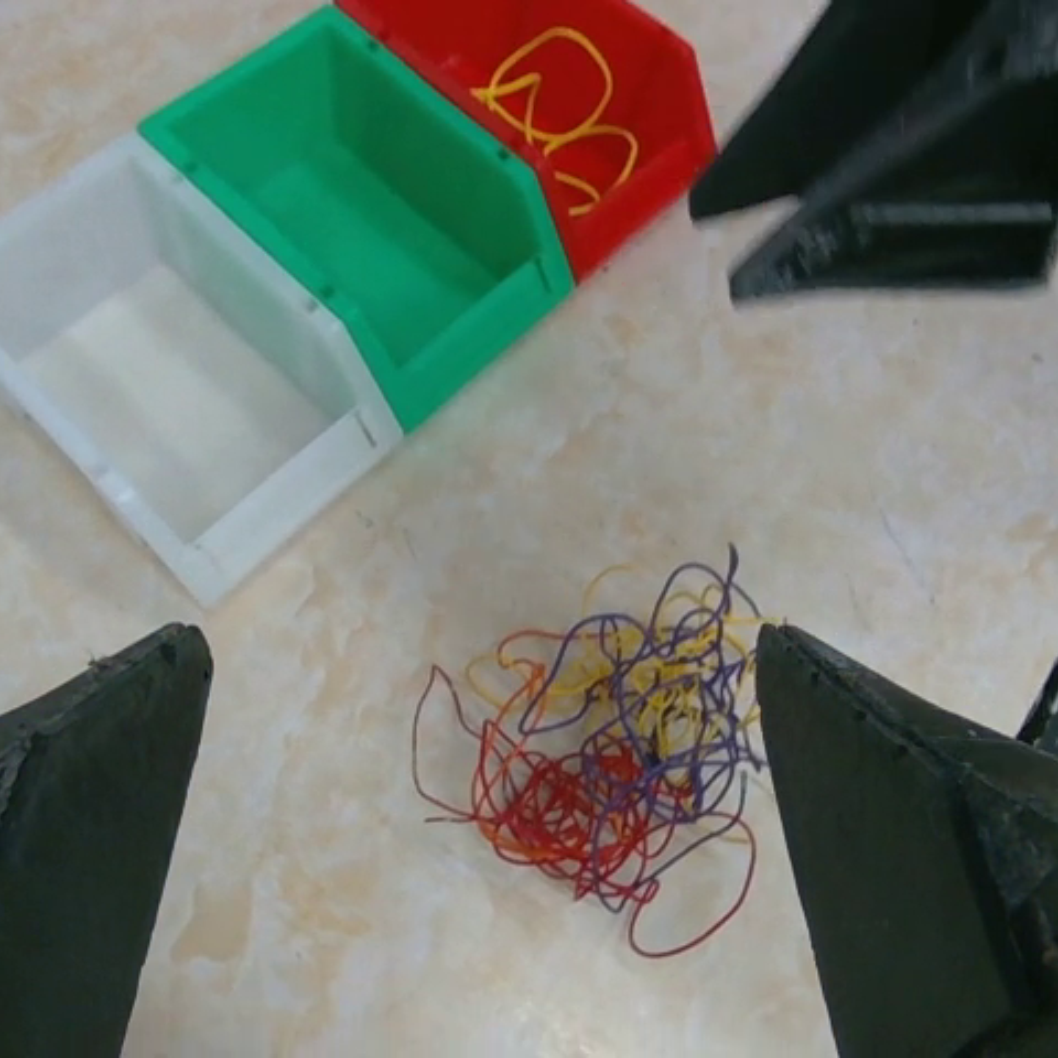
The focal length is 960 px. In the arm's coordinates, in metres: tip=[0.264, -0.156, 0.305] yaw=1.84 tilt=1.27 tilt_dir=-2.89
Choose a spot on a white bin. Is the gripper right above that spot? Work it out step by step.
White bin: at (142, 329)
Where the gripper would land: (455, 831)
Gap right in the picture ≈ -0.161 m
Gap up in the picture ≈ 0.240 m
Picture right, in the arm's axes = (cos(yaw), sin(yaw)) = (cos(1.84), sin(1.84)) = (-0.266, 0.964)
Picture up, in the arm's axes = (-sin(yaw), cos(yaw)) = (-0.964, -0.266)
Move = gap right × picture right + gap up × picture up = -0.161 × (-0.266, 0.964) + 0.240 × (-0.964, -0.266) = (-0.189, -0.219) m
Goal = tip + move = (0.264, -0.156) + (-0.189, -0.219) = (0.075, -0.375) m
Length of the move = √((-0.189)² + (-0.219)²) = 0.289 m
Lined up (within 0.02 m)? 0.289 ≥ 0.02, so no
